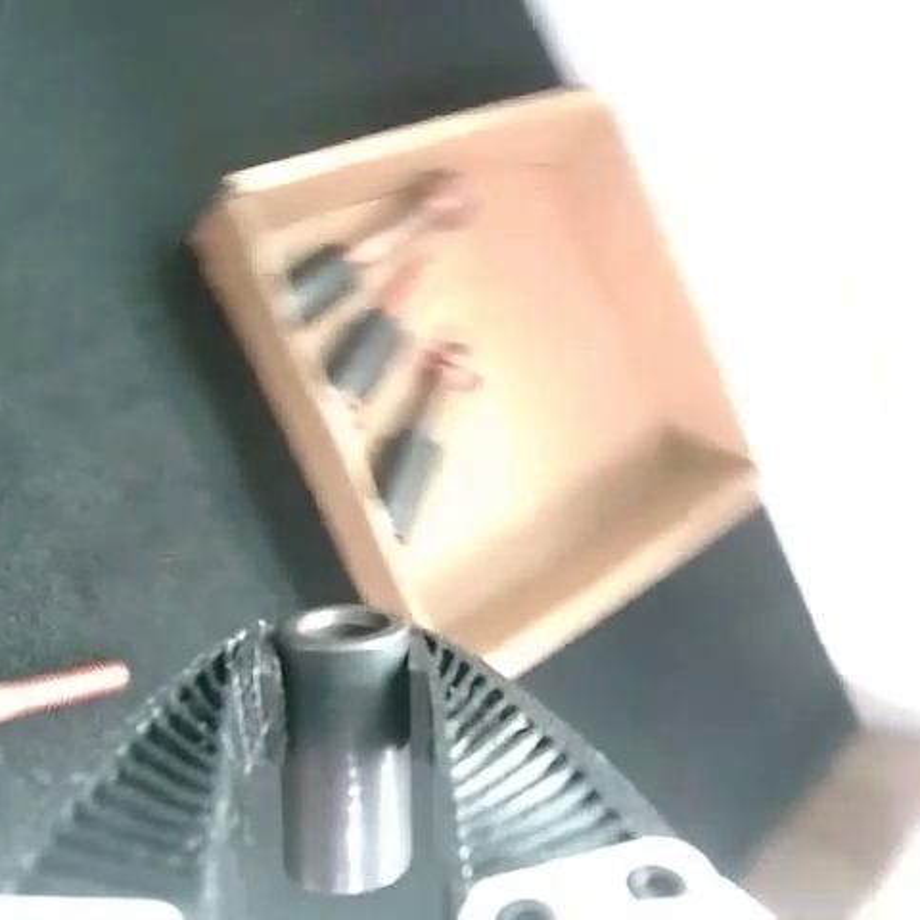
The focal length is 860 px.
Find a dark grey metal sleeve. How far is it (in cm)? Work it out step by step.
Pixel: (345, 781)
Opposite edges: (286, 751), (409, 749)
Size in pixels = √((409 - 286)² + (751 - 749)²) = 123 px
Actual size ≈ 1.7 cm
Depth = focal length × actual size / size in pixels = 860 × 1.7 / 123 = 11.9 cm
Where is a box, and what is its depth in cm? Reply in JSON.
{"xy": [597, 464], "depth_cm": 30.9}
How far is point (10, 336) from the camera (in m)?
0.221
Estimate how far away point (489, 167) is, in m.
0.281
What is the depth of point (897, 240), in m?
0.304
